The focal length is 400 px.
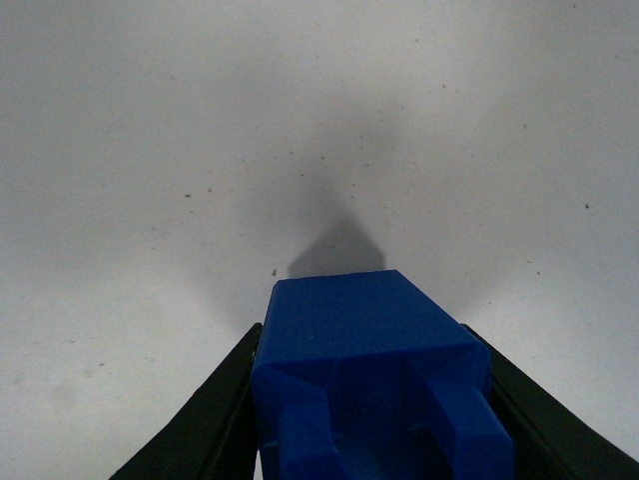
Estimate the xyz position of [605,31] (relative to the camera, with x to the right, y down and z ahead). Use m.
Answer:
(0.103, -0.077, 0.142)

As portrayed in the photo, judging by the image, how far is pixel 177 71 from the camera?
0.133 m

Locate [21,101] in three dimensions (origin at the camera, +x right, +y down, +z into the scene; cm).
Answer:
(-10.0, -4.8, 13.2)

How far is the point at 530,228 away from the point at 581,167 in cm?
2.9

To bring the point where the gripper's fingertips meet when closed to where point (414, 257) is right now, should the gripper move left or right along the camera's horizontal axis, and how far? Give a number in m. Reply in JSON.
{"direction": "right", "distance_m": 0.027}

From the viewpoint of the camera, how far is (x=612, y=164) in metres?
0.148

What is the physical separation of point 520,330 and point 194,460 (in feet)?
0.446

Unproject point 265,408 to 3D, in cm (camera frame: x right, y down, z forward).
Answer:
(-1.0, 3.0, 7.2)

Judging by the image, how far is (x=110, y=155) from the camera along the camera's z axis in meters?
0.135

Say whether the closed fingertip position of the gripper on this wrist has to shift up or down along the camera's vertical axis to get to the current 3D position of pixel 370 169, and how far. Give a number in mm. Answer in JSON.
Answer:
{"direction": "up", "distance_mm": 49}

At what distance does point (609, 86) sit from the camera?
0.144 m

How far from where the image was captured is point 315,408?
0.224 feet

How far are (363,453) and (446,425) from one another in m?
0.018

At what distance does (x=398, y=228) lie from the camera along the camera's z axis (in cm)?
14.4

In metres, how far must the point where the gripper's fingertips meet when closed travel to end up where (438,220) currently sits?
0.065

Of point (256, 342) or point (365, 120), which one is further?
point (365, 120)

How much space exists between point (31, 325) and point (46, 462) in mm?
54

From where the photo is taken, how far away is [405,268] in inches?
5.77

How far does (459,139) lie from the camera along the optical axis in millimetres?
142

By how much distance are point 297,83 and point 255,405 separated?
106 mm

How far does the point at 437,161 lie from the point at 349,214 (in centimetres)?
3.7

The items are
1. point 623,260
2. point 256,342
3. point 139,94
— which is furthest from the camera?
point 623,260

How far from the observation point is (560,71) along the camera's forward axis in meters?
0.142

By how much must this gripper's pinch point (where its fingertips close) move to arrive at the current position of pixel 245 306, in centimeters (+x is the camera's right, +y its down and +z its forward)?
(-3.5, 0.0, 4.5)

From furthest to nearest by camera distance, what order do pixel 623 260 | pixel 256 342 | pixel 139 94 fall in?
pixel 623 260 → pixel 139 94 → pixel 256 342

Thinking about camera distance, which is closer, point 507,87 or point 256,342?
point 256,342
